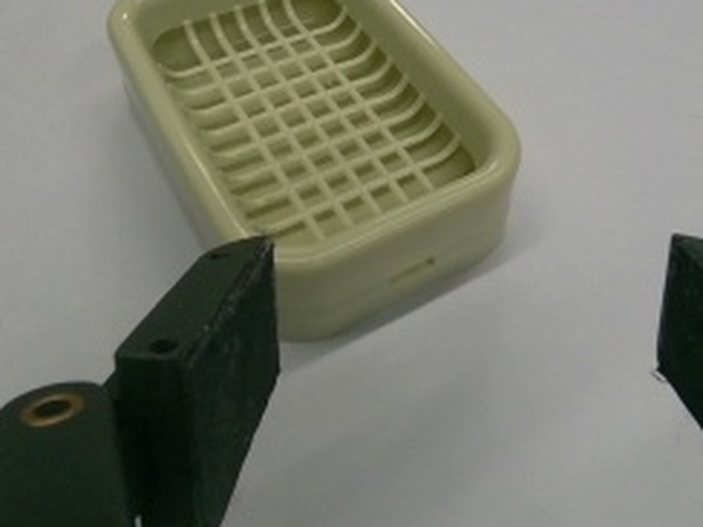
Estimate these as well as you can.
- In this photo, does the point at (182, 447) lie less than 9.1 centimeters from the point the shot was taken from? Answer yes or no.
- Yes.
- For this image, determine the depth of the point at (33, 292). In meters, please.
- About 0.175 meters.
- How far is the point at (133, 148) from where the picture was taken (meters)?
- 0.204 meters, roughly.
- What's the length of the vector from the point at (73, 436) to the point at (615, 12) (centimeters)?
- Approximately 26.0 centimeters.
